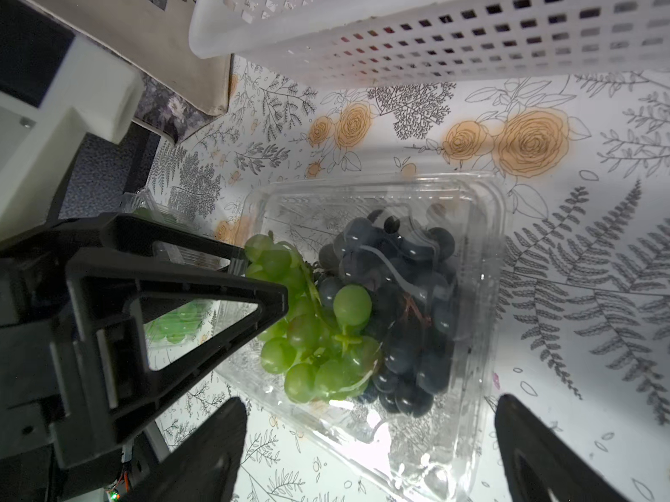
The gripper-frame vertical offset from the gripper line to the white basket at pixel (359, 40) comes out to 5 inches up.
Counting only the direction the gripper points, the white basket at pixel (359, 40) is ahead of the jaw tips by 5 inches.
